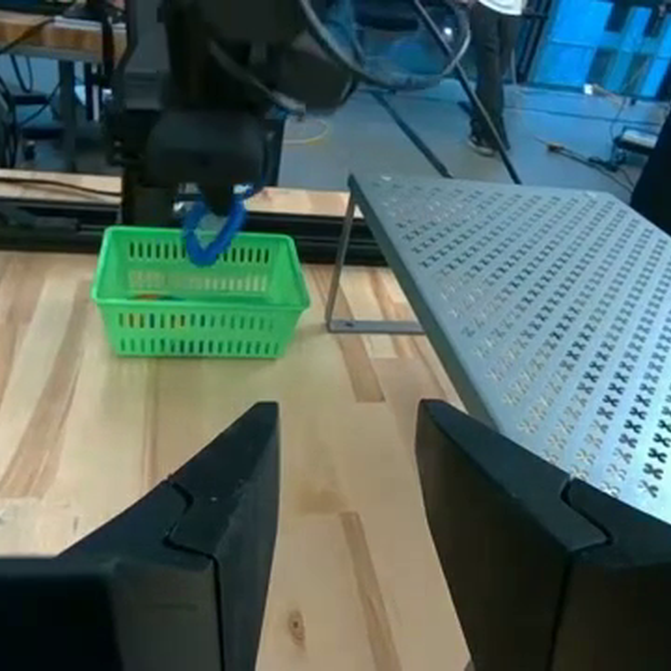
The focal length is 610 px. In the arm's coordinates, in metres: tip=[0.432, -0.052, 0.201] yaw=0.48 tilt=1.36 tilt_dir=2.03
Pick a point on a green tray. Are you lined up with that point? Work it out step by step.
Green tray: pixel (179, 308)
Spot straight below the gripper: below the image
Offset right in the image ≈ -0.083 m
Offset up in the image ≈ 0.287 m
Image right, in the arm's axes = (cos(yaw), sin(yaw)) = (cos(0.48), sin(0.48)) = (0.887, 0.462)
Image up, in the arm's axes = (-sin(yaw), cos(yaw)) = (-0.462, 0.887)
Move = offset right · image right + offset up · image up = -0.083 · (0.887, 0.462) + 0.287 · (-0.462, 0.887) = (-0.206, 0.216) m
Goal = tip + move = (0.432, -0.052) + (-0.206, 0.216) = (0.226, 0.164) m
Length of the move = √((-0.206)² + 0.216²) = 0.298 m
Lined up (within 0.02 m)? 0.298 ≥ 0.02, so no
